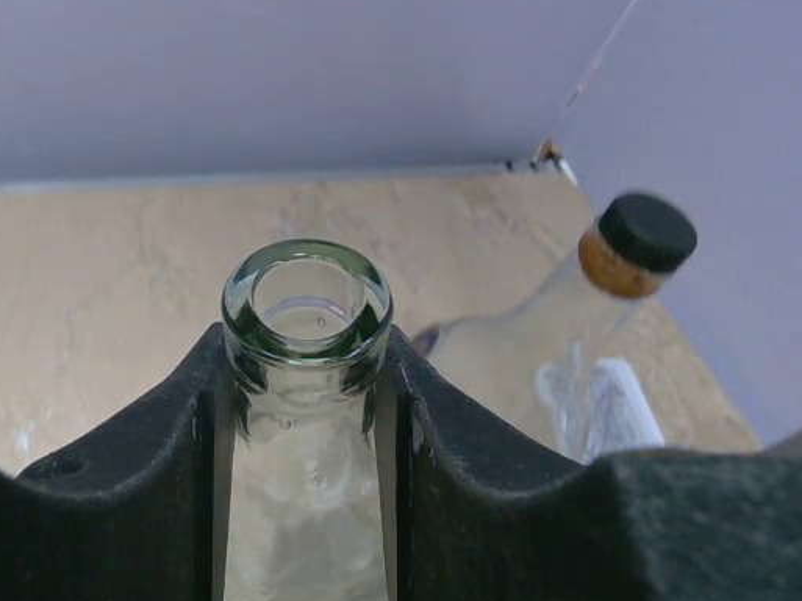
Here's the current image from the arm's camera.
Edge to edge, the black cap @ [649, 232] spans 27 mm.
